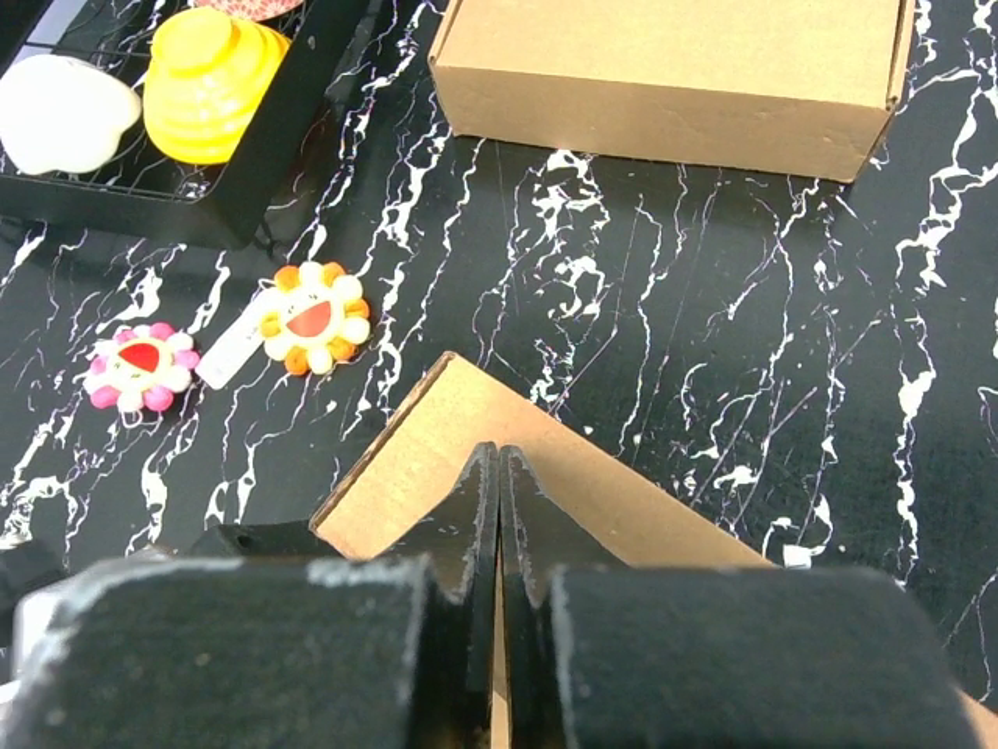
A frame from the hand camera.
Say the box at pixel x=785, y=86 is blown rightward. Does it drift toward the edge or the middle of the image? The edge.
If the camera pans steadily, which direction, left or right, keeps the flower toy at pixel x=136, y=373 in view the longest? Left.
